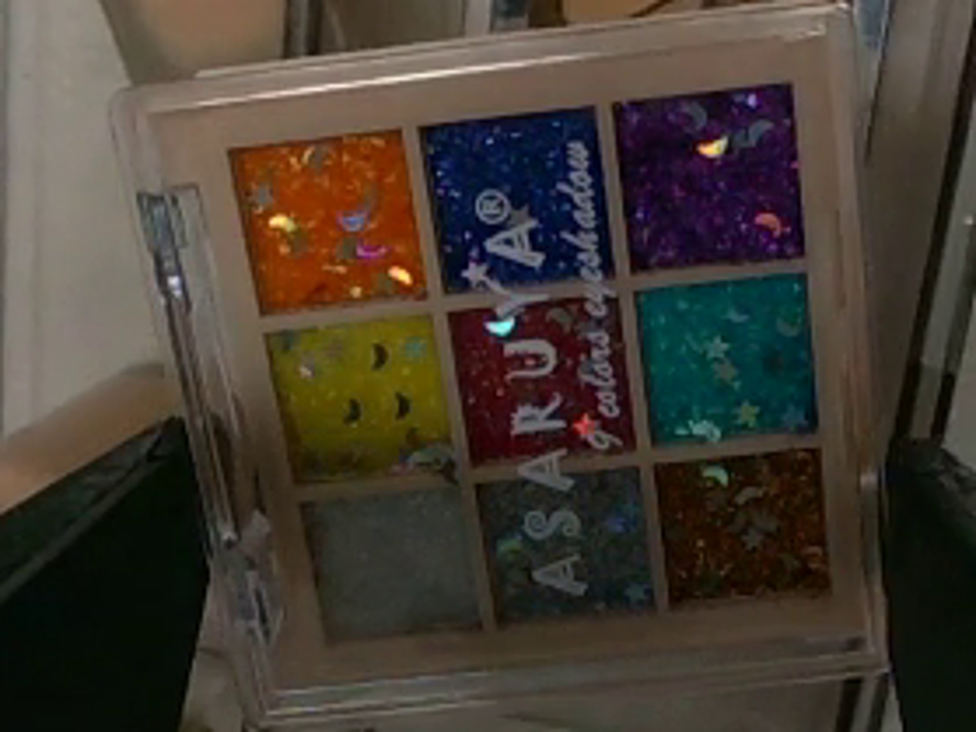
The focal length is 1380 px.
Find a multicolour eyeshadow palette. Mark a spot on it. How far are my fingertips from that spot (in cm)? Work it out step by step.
Where the fingertips would meet: at (546, 462), depth ≈ 14.9 cm
Multicolour eyeshadow palette: at (508, 302), depth ≈ 13.8 cm
Forward = object depth − fingertip depth = 13.8 − 14.9 = -1.1 cm
Right of the fingertips ≈ -0.3 cm
Down from the fingertips ≈ -1.7 cm
Total distance = √(forward² + right² + down²) = √((-1.1)² + (-0.3)² + (-1.7)²) = 2.0 cm
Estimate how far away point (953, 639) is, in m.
0.116
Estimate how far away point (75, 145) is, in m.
0.238
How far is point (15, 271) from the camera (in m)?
0.246
